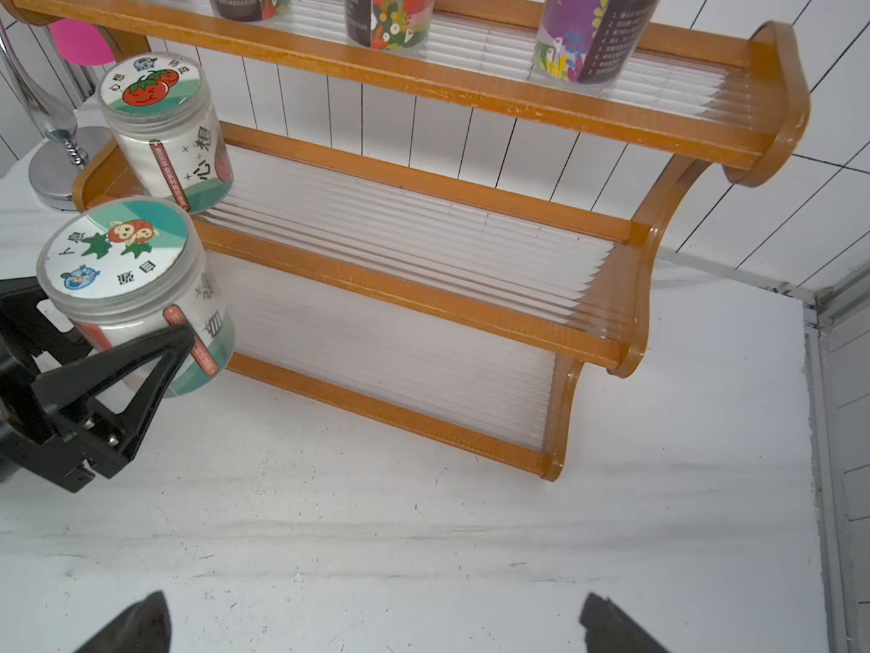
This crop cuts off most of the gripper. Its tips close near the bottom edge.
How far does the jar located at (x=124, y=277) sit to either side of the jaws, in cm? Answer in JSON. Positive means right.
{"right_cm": -13.1}
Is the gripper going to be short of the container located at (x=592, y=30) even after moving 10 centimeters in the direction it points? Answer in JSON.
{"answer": true}
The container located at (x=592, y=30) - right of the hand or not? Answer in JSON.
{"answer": true}
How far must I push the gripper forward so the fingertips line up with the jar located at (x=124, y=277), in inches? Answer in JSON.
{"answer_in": 6.2}
